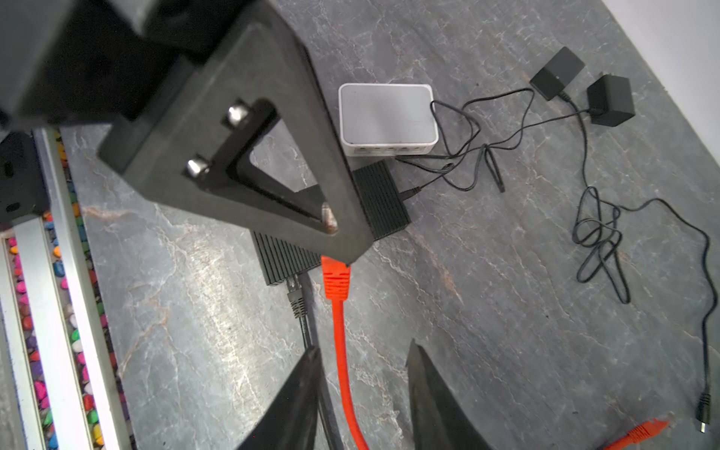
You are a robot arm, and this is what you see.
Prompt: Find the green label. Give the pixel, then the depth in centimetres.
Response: not in the image

Prompt: Tell me how far into the scene the white switch sits, measured from the camera. Report lengths in centimetres. Digits only.
Response: 26.7

Prompt: quick q: the black switch under 17 cm from the cam? (Y/N)
Response: N

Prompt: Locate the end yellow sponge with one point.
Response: not found

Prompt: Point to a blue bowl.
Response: blue bowl not visible

